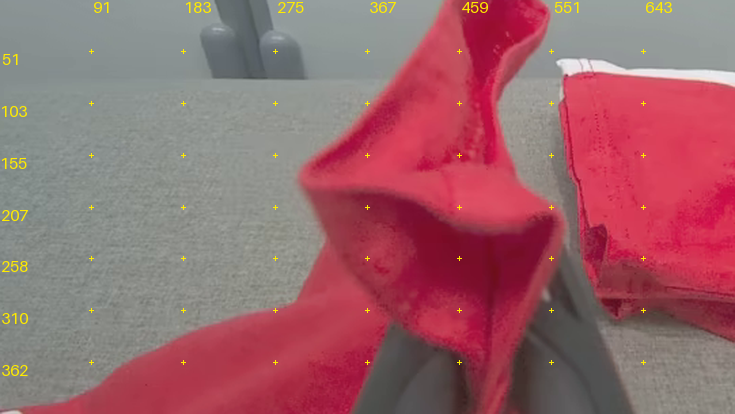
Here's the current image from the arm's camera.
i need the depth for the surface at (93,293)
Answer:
11.6 inches
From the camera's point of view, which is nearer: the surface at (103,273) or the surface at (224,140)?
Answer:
The surface at (103,273)
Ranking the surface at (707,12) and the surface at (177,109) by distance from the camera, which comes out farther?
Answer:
The surface at (707,12)
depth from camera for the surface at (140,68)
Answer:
30.6 inches
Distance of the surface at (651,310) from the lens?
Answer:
10.0 inches
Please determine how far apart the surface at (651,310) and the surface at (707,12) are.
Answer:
17.6 inches
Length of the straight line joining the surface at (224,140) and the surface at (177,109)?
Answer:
1.9 inches
